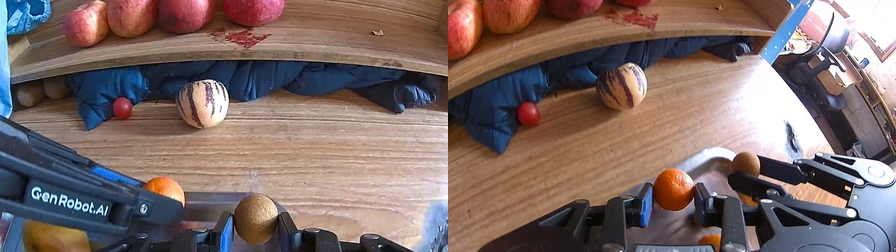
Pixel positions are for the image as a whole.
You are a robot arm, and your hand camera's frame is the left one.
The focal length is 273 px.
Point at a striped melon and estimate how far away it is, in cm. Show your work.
Pixel: (202, 103)
Endpoints: (178, 110), (229, 98)
Size in pixels = sqrt((229 - 178)**2 + (110 - 98)**2) = 52 px
Actual size ~ 4.9 cm
Distance from the camera = focal length * actual size / size in pixels = 273 * 4.9 / 52 = 25.7 cm
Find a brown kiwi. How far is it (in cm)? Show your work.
Pixel: (255, 217)
Endpoints: (256, 193), (256, 244)
Size in pixels = 244 - 193 = 51 px
Actual size ~ 2.7 cm
Distance from the camera = focal length * actual size / size in pixels = 273 * 2.7 / 51 = 14.5 cm
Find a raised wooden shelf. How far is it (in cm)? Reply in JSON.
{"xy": [325, 41], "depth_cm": 26.2}
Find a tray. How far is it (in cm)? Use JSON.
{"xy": [209, 198], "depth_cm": 20.3}
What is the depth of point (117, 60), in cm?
25.8
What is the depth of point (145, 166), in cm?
24.2
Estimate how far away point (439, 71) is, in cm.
24.7
